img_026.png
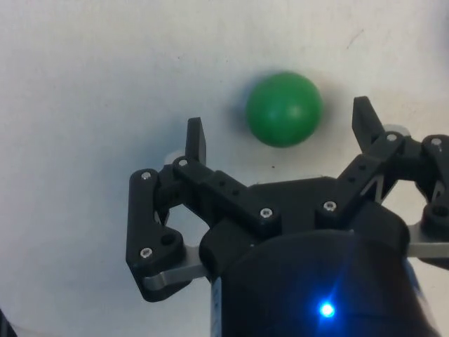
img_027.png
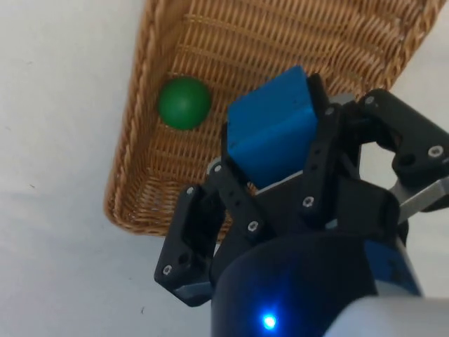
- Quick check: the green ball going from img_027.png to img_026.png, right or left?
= right
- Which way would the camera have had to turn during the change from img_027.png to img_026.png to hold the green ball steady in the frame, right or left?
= right
